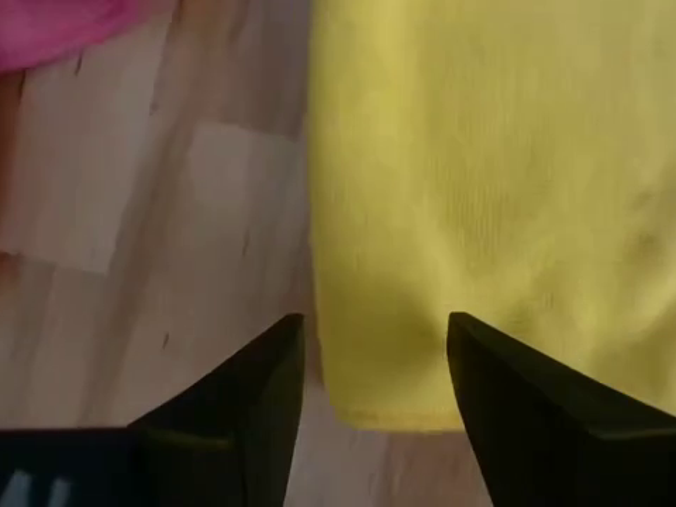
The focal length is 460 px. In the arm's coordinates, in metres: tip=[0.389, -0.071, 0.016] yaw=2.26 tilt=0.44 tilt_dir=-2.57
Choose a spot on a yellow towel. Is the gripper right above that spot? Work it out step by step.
Yellow towel: pixel (544, 140)
Spot straight below the gripper: (372, 327)
Offset right in the picture ≈ 0.051 m
Offset up in the picture ≈ 0.054 m
Picture right, in the arm's axes = (cos(yaw), sin(yaw)) = (cos(2.26), sin(2.26)) = (-0.636, 0.772)
Picture up, in the arm's axes = (-sin(yaw), cos(yaw)) = (-0.772, -0.636)
Move = offset right * picture right + offset up * picture up = 0.051 * (-0.636, 0.772) + 0.054 * (-0.772, -0.636) = (-0.074, 0.005) m
Goal = tip + move = (0.389, -0.071) + (-0.074, 0.005) = (0.315, -0.066) m
Length of the move = sqrt((-0.074)^2 + 0.005^2) = 0.074 m
Lined up (within 0.02 m)? 0.074 >= 0.02, so no
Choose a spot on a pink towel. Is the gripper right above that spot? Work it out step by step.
Pink towel: pixel (9, 34)
Spot straight below the gripper: (372, 327)
Offset right in the picture ≈ -0.101 m
Offset up in the picture ≈ 0.080 m
Picture right, in the arm's axes = (cos(yaw), sin(yaw)) = (cos(2.26), sin(2.26)) = (-0.636, 0.772)
Picture up, in the arm's axes = (-sin(yaw), cos(yaw)) = (-0.772, -0.636)
Move = offset right * picture right + offset up * picture up = -0.101 * (-0.636, 0.772) + 0.080 * (-0.772, -0.636) = (0.002, -0.129) m
Goal = tip + move = (0.389, -0.071) + (0.002, -0.129) = (0.391, -0.200) m
Length of the move = sqrt(0.002^2 + (-0.129)^2) = 0.129 m
Lined up (within 0.02 m)? 0.129 >= 0.02, so no
